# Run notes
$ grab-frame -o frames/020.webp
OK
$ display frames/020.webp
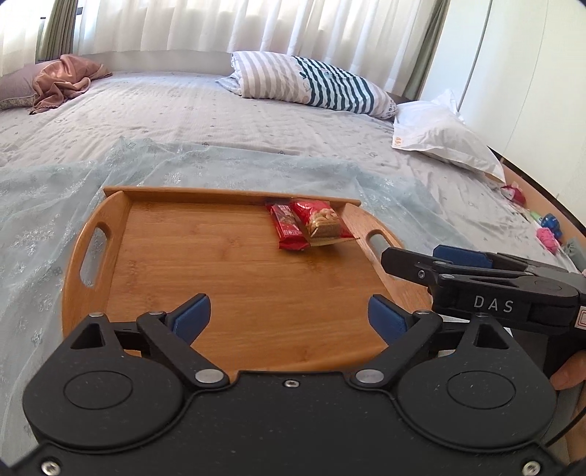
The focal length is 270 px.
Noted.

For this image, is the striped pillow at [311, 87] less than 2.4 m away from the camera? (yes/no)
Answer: Yes.
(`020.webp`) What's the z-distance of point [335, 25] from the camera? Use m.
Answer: 1.302 m.
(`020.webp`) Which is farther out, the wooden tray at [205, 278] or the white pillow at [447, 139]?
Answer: The white pillow.
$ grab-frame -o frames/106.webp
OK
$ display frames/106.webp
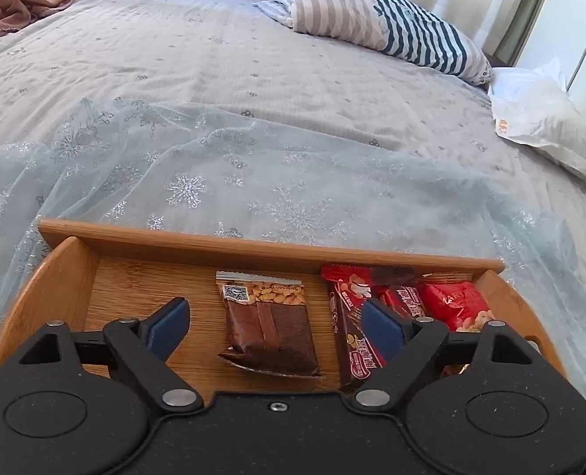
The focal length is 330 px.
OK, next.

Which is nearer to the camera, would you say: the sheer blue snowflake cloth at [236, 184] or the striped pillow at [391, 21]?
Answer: The sheer blue snowflake cloth.
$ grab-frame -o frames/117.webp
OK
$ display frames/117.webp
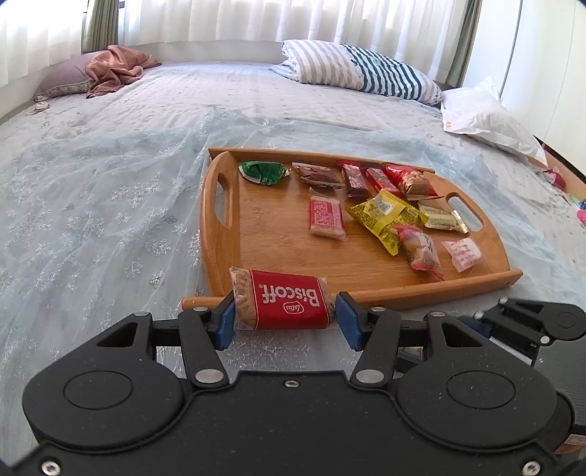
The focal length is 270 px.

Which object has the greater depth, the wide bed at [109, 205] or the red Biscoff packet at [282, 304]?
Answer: The wide bed.
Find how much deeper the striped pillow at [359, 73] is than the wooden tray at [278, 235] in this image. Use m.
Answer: 0.822 m.
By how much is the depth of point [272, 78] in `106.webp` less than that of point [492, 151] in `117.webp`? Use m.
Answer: 0.362 m.
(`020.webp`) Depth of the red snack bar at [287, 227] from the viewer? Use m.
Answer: 0.325 m.
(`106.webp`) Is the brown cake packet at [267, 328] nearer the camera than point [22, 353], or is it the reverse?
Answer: Point [22, 353].
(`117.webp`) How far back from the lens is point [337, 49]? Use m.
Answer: 1.132 m.
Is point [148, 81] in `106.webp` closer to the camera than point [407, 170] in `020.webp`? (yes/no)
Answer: Yes.
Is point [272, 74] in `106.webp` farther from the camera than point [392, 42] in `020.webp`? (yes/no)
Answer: No.
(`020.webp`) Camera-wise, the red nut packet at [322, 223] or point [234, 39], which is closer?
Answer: The red nut packet at [322, 223].
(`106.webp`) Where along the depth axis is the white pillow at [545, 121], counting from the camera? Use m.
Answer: 0.658 m.
